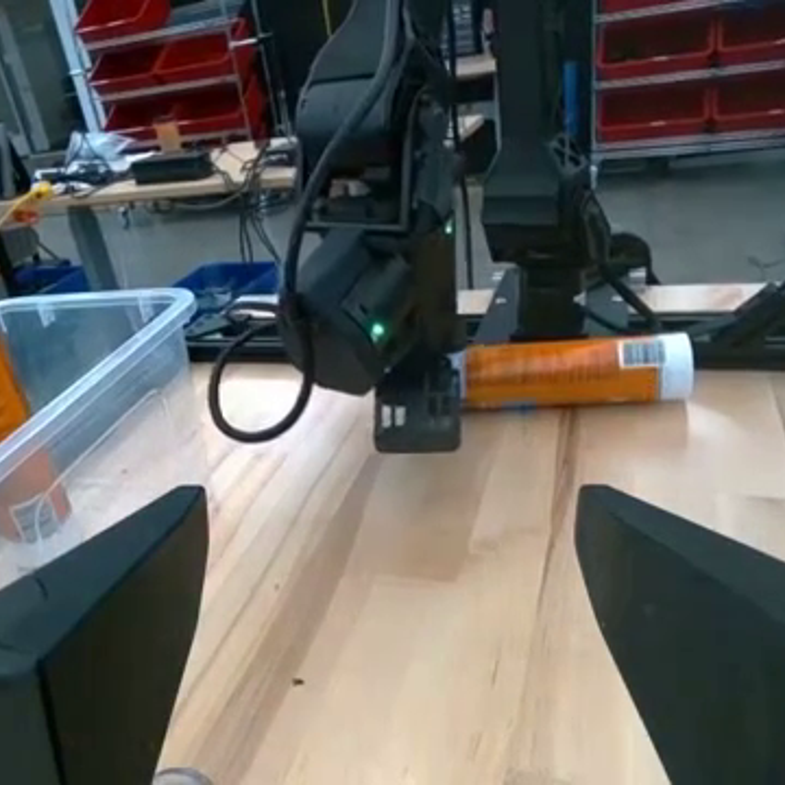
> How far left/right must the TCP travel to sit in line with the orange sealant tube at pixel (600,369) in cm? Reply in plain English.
18.2 cm right or so.
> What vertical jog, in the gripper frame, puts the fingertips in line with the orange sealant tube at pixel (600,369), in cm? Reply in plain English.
Move the gripper 9.8 cm down.
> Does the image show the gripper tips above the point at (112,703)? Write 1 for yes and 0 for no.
1.
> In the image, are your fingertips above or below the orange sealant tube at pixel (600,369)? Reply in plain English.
The fingertips appear below the orange sealant tube at pixel (600,369) in the image.
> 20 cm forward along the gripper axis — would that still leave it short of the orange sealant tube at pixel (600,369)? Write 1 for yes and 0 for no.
1
